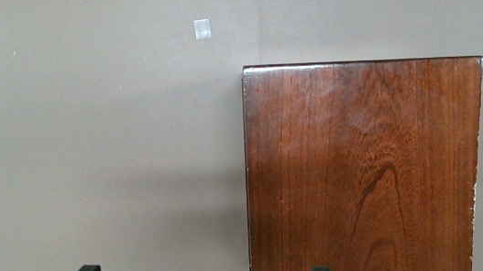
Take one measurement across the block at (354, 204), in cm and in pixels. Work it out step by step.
Real span ≈ 25.4 cm
Edges: (247, 209), (472, 200)
Span in pixels = sqrt((472 - 247)^2 + (209 - 200)^2) = 225 px
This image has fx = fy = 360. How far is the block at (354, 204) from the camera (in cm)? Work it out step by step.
Distance = focal length * real span / span in pixels = 360 * 25.4 / 225 = 40.6 cm
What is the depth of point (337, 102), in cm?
38.3
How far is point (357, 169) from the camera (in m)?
0.393
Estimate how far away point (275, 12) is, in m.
0.571
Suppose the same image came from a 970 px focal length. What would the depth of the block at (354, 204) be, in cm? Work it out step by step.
Distance = focal length * real span / span in pixels = 970 * 25.4 / 225 = 109.5 cm
